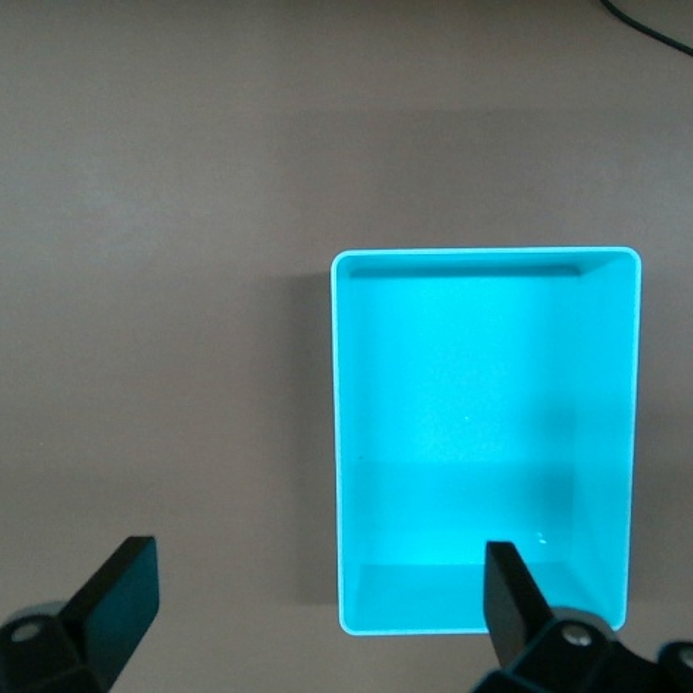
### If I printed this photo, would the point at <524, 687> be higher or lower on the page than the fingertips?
Lower

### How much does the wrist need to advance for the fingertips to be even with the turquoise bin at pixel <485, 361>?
37.8 centimeters

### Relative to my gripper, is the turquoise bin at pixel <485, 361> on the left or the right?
Right

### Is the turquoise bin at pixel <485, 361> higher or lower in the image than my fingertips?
Higher

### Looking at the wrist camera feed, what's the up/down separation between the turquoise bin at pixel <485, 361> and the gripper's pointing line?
0.3 centimeters up

